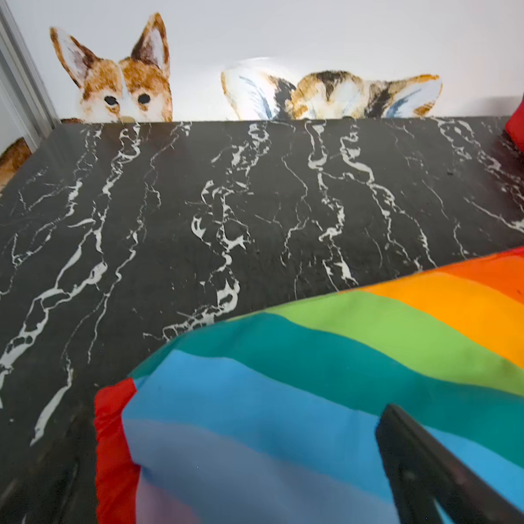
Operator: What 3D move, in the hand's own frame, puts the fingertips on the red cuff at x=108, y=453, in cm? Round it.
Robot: 6 cm left, then 4 cm down, then 2 cm forward
